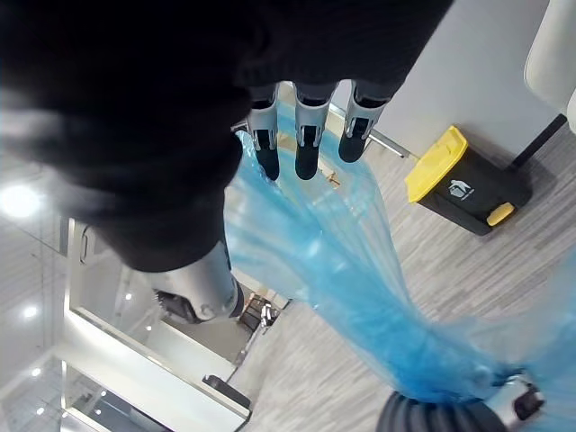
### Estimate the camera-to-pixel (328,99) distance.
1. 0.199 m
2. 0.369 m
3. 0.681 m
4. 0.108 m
4

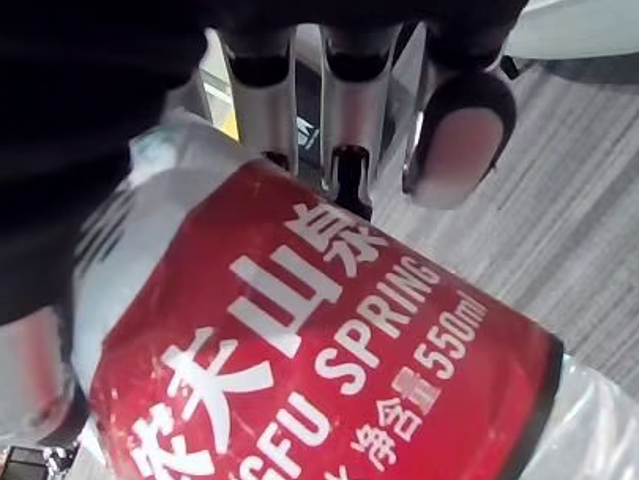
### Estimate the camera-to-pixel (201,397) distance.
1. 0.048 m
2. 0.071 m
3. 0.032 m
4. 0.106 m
2

